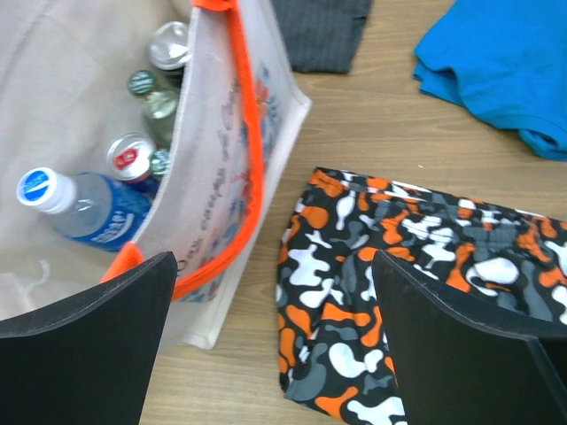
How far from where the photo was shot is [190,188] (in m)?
0.219

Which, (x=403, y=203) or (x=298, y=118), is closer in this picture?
(x=403, y=203)

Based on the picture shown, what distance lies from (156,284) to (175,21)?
0.319 metres

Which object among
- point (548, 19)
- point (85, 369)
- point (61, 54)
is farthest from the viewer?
point (548, 19)

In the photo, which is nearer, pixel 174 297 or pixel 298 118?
pixel 174 297

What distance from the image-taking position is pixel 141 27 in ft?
1.134

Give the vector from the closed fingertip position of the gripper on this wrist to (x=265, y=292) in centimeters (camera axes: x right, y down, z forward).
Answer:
(-1.8, 7.3, 26.2)

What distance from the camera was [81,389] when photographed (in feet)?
0.268

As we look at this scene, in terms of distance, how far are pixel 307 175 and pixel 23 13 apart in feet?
1.010

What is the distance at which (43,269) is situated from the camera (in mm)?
302

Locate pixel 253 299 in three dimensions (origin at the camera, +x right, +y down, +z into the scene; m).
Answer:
(-0.038, 0.101, 0.411)

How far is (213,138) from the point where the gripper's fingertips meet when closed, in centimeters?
11.8

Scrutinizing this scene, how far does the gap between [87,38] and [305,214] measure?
271 mm

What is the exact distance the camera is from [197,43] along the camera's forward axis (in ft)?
0.672

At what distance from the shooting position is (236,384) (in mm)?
388

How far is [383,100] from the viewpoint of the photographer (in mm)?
455

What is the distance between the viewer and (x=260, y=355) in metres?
0.393

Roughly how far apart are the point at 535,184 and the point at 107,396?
459mm

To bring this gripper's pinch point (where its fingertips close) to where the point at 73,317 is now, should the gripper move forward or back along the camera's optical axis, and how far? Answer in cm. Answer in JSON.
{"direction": "back", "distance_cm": 6.7}

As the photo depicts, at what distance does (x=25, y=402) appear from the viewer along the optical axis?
0.213ft

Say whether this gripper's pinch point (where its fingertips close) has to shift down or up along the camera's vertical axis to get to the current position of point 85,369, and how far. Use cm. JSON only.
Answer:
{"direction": "down", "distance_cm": 1.8}

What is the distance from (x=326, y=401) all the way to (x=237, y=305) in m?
0.142

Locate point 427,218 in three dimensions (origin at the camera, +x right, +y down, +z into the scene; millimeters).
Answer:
(154, 4, 377)

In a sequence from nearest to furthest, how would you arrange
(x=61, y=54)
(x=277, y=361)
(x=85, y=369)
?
(x=85, y=369) → (x=61, y=54) → (x=277, y=361)

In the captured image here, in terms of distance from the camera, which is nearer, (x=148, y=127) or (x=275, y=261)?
(x=148, y=127)

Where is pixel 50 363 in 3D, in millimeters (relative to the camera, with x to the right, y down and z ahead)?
(-49, 31, 71)

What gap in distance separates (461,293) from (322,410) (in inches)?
12.26
